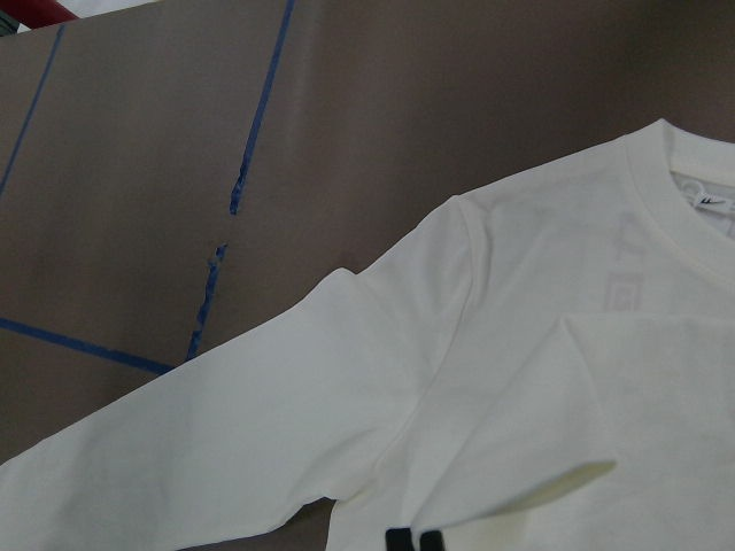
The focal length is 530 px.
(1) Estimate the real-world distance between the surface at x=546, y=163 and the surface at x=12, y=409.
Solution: Just about 55.1cm.
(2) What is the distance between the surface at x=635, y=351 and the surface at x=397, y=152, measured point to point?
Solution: The distance is about 21.6cm.
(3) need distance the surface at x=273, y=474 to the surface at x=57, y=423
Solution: Around 25.4cm, point to point.
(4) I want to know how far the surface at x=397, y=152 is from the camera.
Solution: I'd say 40.5cm.
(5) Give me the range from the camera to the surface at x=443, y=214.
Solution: Maybe 36.9cm.
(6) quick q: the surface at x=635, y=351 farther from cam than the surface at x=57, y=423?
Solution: no
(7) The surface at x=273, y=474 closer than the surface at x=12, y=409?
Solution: yes
